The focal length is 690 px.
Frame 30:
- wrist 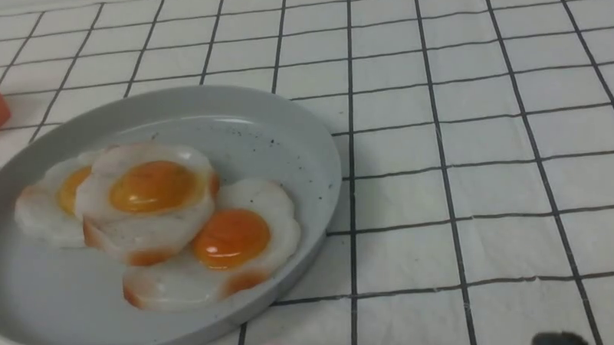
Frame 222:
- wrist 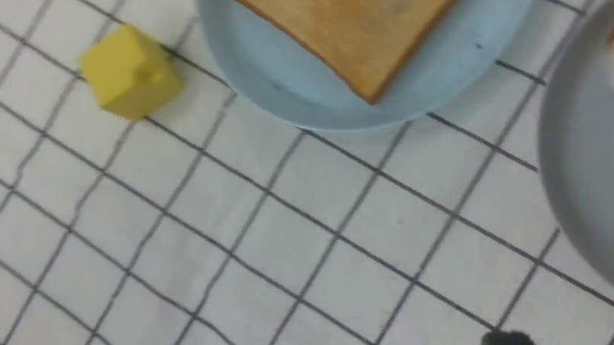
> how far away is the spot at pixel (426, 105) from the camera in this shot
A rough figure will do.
36 centimeters
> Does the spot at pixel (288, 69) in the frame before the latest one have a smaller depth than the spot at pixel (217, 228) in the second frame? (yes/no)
no
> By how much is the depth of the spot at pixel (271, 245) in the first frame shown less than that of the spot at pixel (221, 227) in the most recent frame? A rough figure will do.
7 centimeters
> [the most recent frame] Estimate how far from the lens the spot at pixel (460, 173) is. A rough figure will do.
35 centimeters
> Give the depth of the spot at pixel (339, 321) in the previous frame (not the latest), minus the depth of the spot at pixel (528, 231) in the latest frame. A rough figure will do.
-5 centimeters
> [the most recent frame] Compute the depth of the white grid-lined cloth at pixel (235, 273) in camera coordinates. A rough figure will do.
38 centimeters
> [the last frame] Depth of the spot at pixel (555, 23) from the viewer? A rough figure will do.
35 centimeters
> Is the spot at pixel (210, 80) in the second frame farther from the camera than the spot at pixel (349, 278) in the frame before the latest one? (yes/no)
yes
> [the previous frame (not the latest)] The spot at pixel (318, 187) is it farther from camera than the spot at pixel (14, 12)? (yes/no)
no
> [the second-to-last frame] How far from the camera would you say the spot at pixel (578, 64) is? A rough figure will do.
41 centimeters
